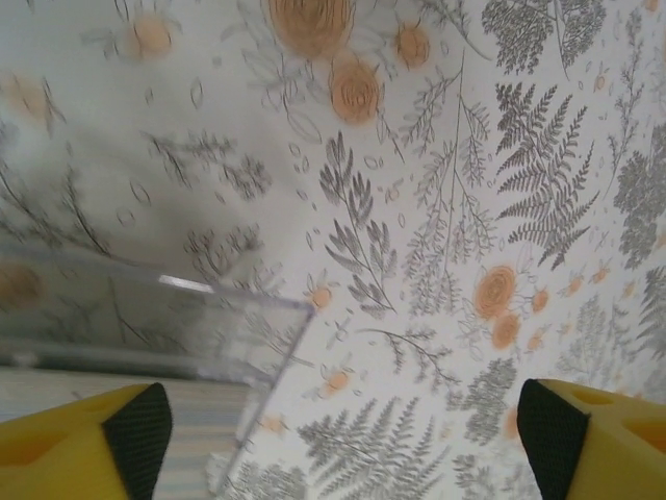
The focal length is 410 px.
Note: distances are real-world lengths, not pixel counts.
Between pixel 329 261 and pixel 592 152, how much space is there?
8.71 inches

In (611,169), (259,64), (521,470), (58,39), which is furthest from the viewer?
(521,470)

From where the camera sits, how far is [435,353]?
10.89 inches

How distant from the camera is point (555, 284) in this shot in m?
0.32

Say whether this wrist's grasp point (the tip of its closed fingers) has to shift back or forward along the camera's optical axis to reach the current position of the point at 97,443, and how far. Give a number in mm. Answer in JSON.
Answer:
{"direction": "back", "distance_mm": 26}

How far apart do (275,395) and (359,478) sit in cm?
10.8

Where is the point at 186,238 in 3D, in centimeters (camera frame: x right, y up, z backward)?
(-6.5, 0.5, -17.5)

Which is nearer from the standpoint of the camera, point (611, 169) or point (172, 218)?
point (172, 218)

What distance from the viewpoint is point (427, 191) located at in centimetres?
23.1

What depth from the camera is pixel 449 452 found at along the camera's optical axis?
1.055 ft

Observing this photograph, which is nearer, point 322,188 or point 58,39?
point 58,39

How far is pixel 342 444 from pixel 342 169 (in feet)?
0.58

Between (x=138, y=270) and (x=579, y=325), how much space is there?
1.181 ft

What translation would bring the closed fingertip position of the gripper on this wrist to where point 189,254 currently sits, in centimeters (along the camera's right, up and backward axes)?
(-6.6, 3.3, -8.4)

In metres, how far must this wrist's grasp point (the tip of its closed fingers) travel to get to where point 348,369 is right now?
0.15

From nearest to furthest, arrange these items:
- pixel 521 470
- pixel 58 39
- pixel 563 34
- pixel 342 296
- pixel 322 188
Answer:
pixel 58 39, pixel 322 188, pixel 342 296, pixel 563 34, pixel 521 470

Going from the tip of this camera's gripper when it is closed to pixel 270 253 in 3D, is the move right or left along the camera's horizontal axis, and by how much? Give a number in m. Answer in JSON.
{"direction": "left", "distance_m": 0.034}

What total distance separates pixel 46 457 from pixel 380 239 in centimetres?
18.1

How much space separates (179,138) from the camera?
0.531 feet

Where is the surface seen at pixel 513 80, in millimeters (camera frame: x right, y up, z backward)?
(104, 100, -237)

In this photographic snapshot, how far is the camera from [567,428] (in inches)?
2.93

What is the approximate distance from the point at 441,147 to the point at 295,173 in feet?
0.29

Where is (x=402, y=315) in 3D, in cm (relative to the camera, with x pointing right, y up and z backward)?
(4.0, -4.0, -25.0)

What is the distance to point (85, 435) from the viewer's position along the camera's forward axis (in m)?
0.07

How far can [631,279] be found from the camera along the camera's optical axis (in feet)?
1.25

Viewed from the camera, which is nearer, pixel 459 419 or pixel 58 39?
pixel 58 39

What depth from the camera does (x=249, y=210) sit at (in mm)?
185
